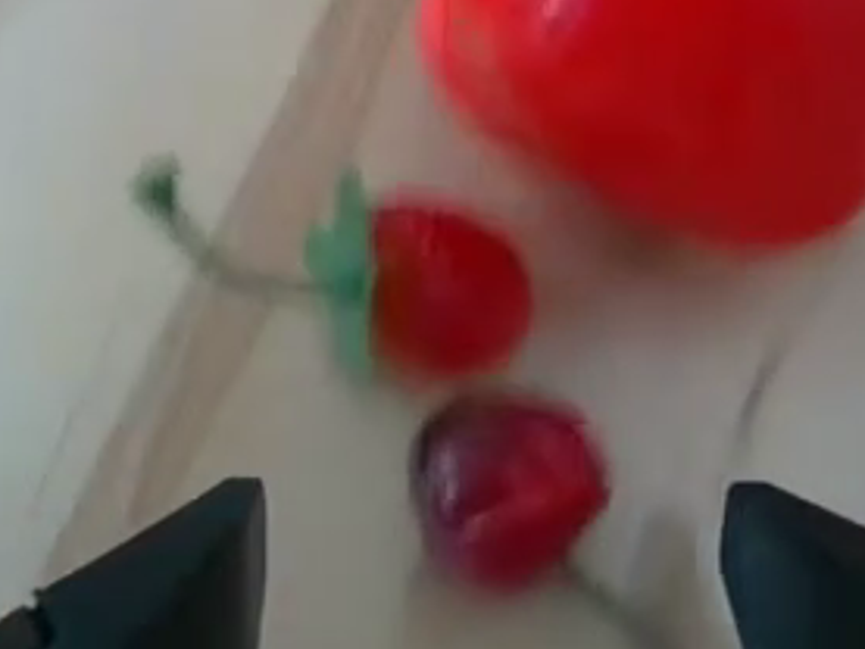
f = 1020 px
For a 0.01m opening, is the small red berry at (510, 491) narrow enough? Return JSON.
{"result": false}
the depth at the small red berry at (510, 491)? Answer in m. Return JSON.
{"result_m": 0.114}
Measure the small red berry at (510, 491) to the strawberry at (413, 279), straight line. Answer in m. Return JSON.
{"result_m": 0.029}
